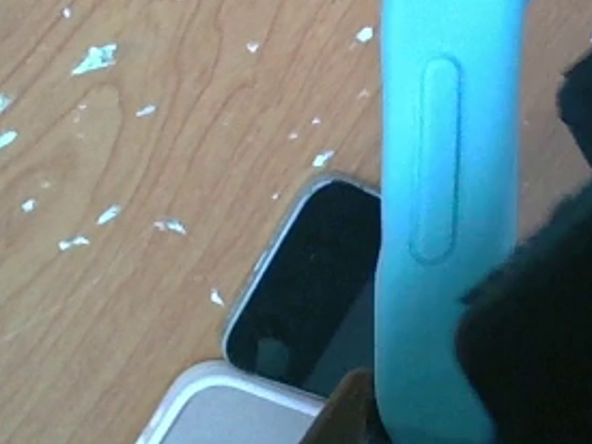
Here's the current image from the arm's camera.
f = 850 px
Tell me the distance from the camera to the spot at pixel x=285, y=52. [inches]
9.6 inches
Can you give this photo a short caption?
Blue object above a dark-screened device
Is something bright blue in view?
Yes, a long bright blue object is in view.
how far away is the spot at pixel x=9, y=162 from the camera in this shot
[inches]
9.6 inches
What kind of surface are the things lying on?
They are on a brown surface with a wood grain pattern.
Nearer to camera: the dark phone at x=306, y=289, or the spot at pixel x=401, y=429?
the spot at pixel x=401, y=429
